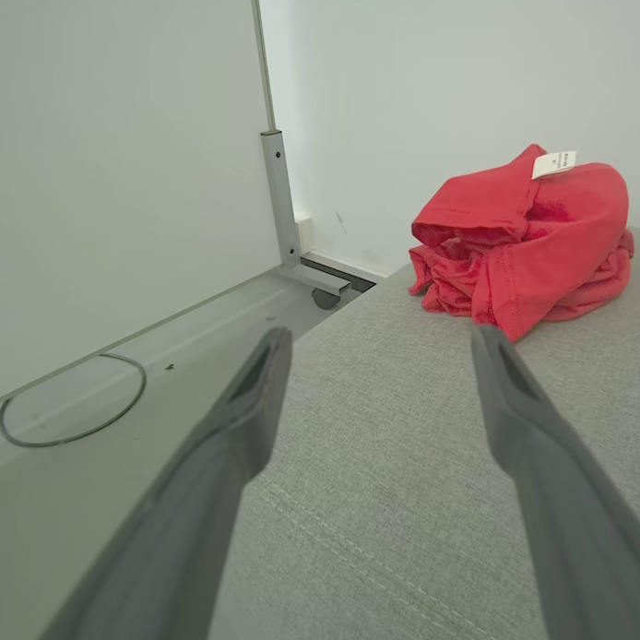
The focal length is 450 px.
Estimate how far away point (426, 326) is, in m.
0.360
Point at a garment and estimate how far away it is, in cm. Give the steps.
Location: (521, 255)
Endpoints: (409, 291), (627, 201)
Apparent size = √((627 - 409)² + (291 - 201)²) = 236 px
True size ≈ 18.0 cm
Depth = focal length · true size / apparent size = 450 · 18.0 / 236 = 34.3 cm
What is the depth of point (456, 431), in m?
0.275
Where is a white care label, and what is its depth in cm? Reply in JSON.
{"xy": [550, 163], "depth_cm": 35.0}
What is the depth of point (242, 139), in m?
0.876
